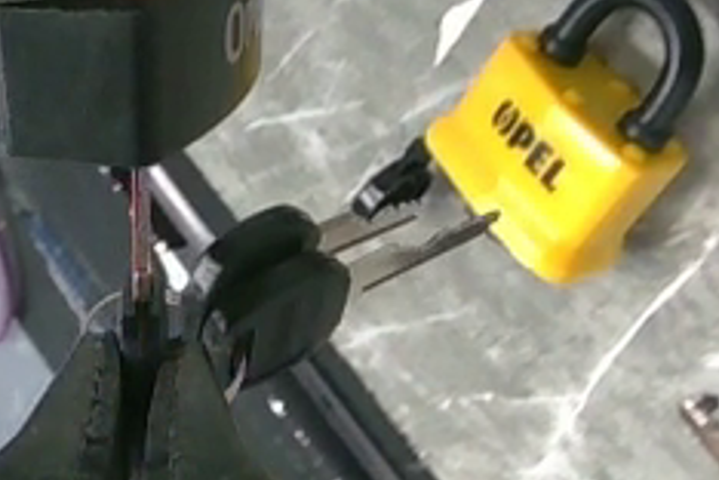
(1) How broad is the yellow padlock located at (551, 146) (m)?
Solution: 0.063 m
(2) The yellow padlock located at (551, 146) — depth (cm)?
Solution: I'd say 25.6 cm.
